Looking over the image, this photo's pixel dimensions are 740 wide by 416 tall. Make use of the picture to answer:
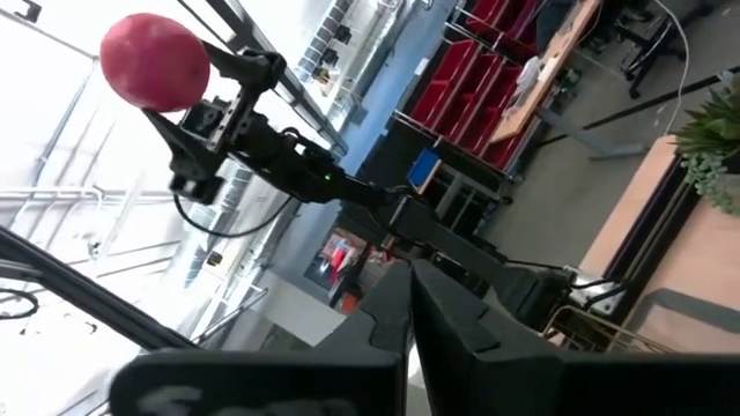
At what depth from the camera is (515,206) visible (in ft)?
13.093

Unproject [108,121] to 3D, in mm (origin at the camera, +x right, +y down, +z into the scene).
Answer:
(-1707, -572, 2397)

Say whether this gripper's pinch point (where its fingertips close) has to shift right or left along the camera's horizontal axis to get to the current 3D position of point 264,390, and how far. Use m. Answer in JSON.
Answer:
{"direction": "left", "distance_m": 0.021}

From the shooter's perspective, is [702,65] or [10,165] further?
[702,65]

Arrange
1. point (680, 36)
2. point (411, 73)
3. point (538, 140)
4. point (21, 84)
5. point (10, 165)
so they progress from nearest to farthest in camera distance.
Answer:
1. point (21, 84)
2. point (10, 165)
3. point (680, 36)
4. point (538, 140)
5. point (411, 73)

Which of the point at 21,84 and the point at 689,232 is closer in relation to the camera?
the point at 689,232

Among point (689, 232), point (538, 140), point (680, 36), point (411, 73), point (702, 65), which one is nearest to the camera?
point (689, 232)

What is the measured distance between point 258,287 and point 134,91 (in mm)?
4894

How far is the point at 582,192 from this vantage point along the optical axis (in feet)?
9.080

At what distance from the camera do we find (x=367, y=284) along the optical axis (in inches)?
103.86

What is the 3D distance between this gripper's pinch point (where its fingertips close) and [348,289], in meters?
2.523

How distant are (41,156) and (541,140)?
4437mm

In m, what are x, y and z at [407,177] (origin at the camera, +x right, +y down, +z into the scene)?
(0.420, -0.379, 4.333)

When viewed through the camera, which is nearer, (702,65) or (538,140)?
(702,65)

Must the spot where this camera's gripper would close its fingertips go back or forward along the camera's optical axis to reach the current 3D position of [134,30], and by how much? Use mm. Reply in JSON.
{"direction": "forward", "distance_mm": 178}

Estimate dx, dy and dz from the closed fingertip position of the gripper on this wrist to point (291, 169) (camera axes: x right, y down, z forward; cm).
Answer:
(-10.8, -6.9, 35.1)

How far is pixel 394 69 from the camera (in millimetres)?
4691

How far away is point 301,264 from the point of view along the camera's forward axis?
479.9 cm

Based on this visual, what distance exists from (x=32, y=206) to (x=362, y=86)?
3.539 metres

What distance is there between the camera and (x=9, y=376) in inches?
100.57

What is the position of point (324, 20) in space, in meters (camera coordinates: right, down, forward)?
(-0.505, -2.041, 3.991)

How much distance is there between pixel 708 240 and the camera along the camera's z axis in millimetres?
485

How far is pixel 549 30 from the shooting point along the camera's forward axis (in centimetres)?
288.2

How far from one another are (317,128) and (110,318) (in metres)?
3.451

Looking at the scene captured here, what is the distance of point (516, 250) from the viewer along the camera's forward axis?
3.318m

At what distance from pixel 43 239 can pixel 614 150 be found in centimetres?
384.9

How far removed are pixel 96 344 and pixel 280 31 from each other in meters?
3.225
